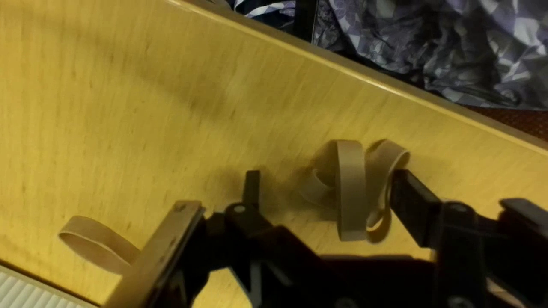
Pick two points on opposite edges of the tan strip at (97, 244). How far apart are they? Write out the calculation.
Real span ≈ 2.6 cm
Edge pixels: (87, 260), (108, 228)
Span in the image = √((108 − 87)² + (260 − 228)²) = 38 px
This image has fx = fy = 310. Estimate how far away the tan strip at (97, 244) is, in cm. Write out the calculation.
Distance from the camera = focal length × real span ÷ span in the image = 310 × 2.6 ÷ 38 = 21.2 cm
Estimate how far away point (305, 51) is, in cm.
14.6
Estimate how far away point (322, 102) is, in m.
0.156
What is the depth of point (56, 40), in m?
0.146
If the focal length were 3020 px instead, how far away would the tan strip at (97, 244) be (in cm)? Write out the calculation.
Distance from the camera = focal length × real span ÷ span in the image = 3020 × 2.6 ÷ 38 = 206.6 cm
